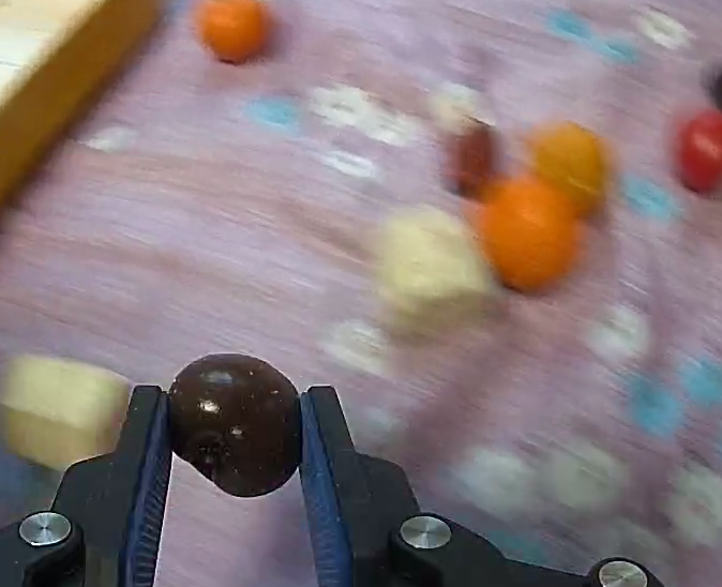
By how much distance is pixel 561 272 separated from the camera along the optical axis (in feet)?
0.642

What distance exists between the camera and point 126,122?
26.2 cm

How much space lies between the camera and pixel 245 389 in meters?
0.116

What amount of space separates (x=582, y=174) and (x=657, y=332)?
0.057m

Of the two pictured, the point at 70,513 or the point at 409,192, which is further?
the point at 409,192

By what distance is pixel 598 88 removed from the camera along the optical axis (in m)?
0.264

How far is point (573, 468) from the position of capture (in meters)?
0.176

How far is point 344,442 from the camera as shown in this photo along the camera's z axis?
0.105 meters

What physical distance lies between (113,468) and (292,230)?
14.4cm

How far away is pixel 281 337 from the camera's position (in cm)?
20.3

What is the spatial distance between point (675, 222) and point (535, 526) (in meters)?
0.124

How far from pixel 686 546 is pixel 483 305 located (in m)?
0.095

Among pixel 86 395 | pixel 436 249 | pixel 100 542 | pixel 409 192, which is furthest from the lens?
pixel 409 192

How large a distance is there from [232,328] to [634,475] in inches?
5.15

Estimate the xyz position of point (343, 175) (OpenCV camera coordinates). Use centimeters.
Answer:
(-0.6, -4.3, 23.9)

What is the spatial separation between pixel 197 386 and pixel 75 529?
0.141ft

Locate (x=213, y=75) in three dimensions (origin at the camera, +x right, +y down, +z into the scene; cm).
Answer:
(-6.4, -9.7, 27.7)

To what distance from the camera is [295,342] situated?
0.202 m

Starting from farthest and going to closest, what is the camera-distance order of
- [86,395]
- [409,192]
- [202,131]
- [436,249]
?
[202,131] → [409,192] → [436,249] → [86,395]

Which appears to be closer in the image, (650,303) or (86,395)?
(86,395)

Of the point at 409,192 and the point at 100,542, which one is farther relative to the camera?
the point at 409,192

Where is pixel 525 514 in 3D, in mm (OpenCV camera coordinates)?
(47, 60, 170)

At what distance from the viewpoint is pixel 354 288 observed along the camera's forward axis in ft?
0.696
